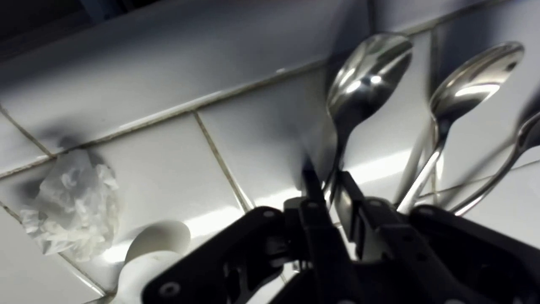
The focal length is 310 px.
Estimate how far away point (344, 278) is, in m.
0.079
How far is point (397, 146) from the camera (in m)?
0.168
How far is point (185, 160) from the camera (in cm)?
15.6
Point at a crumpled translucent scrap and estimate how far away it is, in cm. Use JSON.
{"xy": [75, 202], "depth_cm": 13.3}
